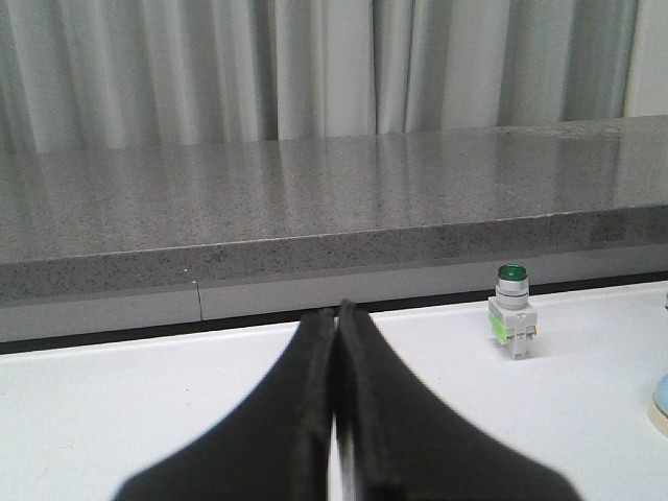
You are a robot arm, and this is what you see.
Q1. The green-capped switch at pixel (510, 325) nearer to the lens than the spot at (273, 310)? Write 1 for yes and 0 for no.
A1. 1

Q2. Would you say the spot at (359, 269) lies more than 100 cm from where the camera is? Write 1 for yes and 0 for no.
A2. 0

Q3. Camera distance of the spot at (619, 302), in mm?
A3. about 557 mm

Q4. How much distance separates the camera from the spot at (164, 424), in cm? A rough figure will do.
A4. about 40 cm

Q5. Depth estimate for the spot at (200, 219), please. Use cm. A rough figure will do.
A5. about 58 cm

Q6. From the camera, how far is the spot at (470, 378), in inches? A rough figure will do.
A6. about 17 in

